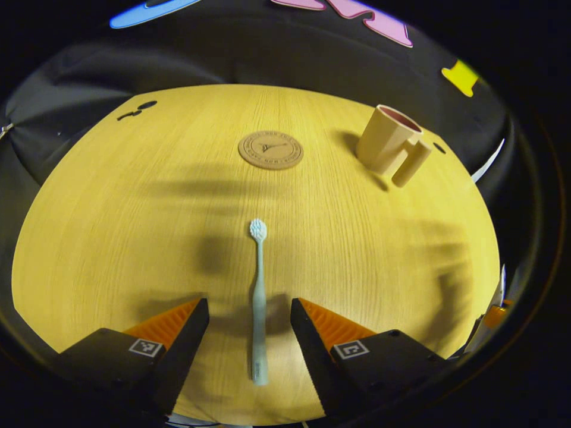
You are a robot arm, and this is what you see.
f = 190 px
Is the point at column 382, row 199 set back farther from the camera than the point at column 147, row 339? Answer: yes
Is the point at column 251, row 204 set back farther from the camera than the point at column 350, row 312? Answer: yes
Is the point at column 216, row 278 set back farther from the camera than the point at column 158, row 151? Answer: no
